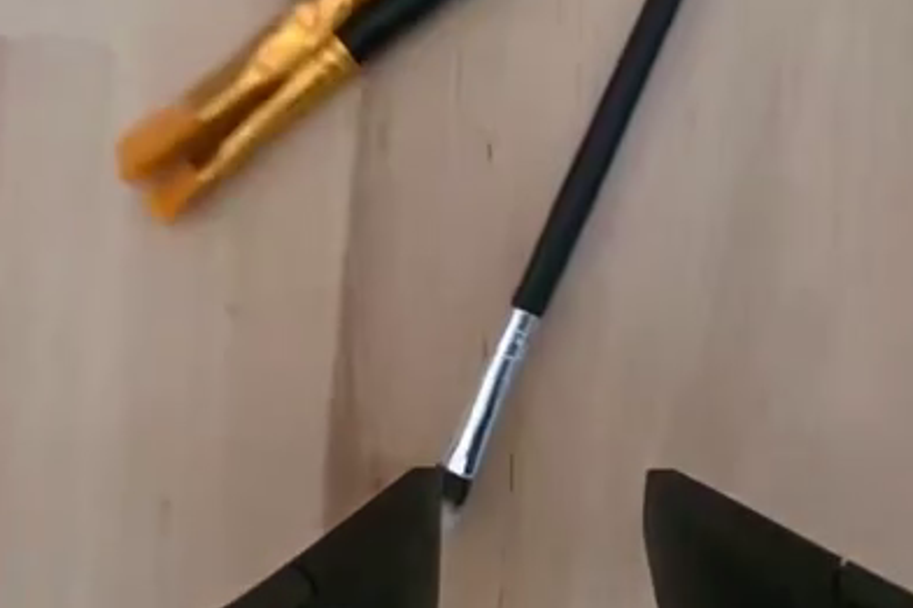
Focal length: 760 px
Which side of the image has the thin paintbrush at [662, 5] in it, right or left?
right
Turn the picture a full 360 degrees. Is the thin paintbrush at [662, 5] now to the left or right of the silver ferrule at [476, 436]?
right
